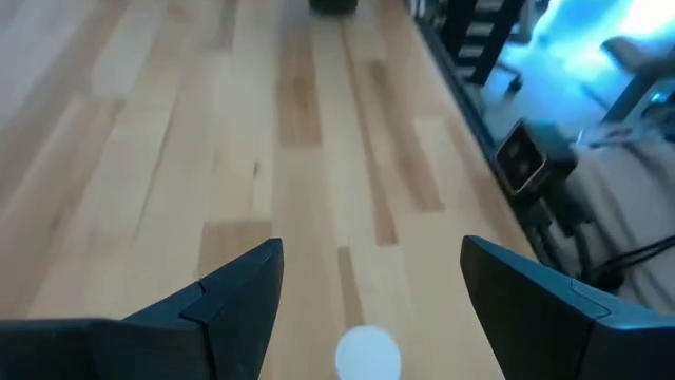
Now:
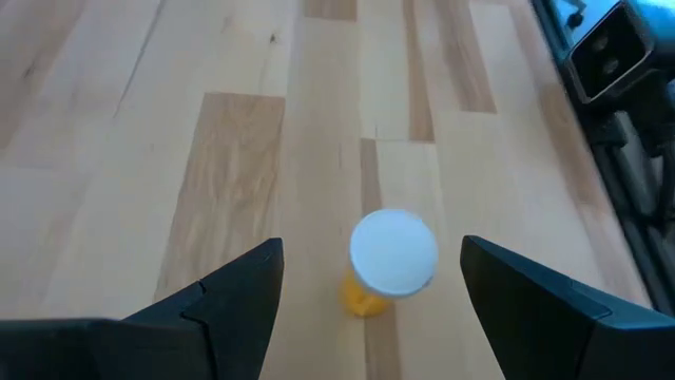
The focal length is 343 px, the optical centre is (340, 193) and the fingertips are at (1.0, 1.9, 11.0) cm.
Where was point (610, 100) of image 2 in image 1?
[530, 192]
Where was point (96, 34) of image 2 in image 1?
[109, 183]
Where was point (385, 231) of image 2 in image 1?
[362, 345]
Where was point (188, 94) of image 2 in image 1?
[189, 226]
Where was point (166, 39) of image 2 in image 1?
[167, 181]
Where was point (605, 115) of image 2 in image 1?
[529, 204]
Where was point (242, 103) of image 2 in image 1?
[234, 229]
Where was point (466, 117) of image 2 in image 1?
[421, 217]
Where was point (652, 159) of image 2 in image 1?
[567, 238]
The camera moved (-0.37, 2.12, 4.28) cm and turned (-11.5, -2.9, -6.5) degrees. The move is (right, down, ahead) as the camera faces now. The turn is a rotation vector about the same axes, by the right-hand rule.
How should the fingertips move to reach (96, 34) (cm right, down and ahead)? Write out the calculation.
Match in image 1: (109, 183)
Lens distortion: small
Without the rotation = (109, 183) rotated by (11.5, 2.9, 6.5) degrees = (133, 89)
Parallax in y = 89 - 34 = 55 px
Pixels from centre = 89 - 193 = -104 px
Depth = (focal length * move down - pixels from centre * move ahead) / parallax = (343 * 2.12 - (-104) * 4.28) / 55 = (727.16 - (-445.12)) / 55 = 1172.28 / 55 = 21.3 cm
Right of the camera ≈ -15.4 cm
Down from the camera ≈ -10.0 cm
Offset = (right, down, depth) - fingertips = (-15.4, -10.0, 21.3) - (1.0, 1.9, 11.0) = (-16.4, -11.9, 10.3) cm
Between the fingers? no
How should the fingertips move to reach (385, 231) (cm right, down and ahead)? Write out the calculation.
Match in image 1: (362, 345)
Lens distortion: small
Without the rotation = (362, 345) rotated by (11.5, 2.9, 6.5) degrees = (365, 271)
Parallax in y = 271 - 231 = 40 px
Pixels from centre = 271 - 193 = 78 px
Depth = (focal length * move down - pixels from centre * move ahead) / parallax = (343 * 2.12 - 78 * 4.28) / 40 = (727.16 - 333.84) / 40 = 393.32 / 40 = 9.8 cm
Right of the camera = (x - centre x) * depth / focal length = (385 - 340) * 9.8 / 343 = 1.3 cm
Down from the camera = (y - centre y) * depth / focal length = (231 - 193) * 9.8 / 343 = 1.1 cm
Offset = (right, down, depth) - fingertips = (1.3, 1.1, 9.8) - (1.0, 1.9, 11.0) = (0.3, -0.8, -1.2) cm
Between the fingers? maybe
